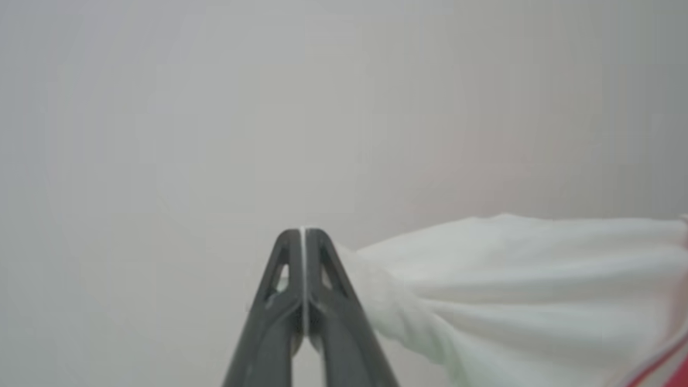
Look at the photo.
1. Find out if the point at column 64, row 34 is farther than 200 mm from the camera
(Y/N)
Y
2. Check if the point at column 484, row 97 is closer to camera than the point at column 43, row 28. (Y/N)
N
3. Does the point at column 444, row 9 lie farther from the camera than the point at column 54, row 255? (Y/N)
Y
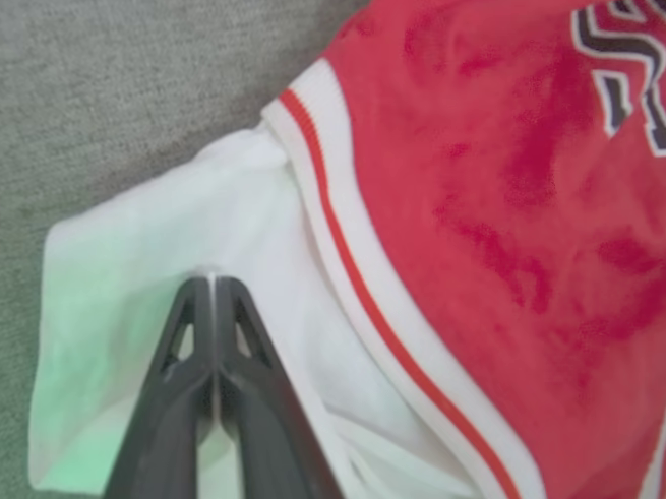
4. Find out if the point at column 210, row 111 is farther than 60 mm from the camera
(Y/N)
Y
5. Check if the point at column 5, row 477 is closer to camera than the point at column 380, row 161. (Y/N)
Y
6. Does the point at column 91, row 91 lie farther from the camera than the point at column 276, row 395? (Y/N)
Y
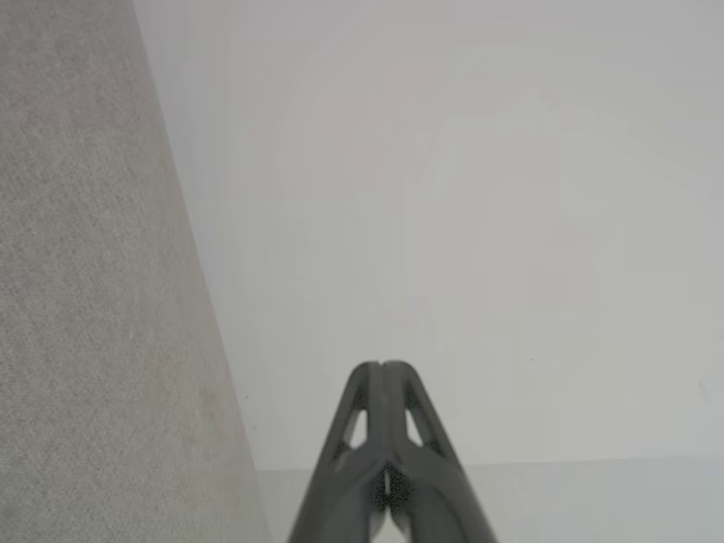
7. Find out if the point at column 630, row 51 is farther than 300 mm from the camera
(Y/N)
Y
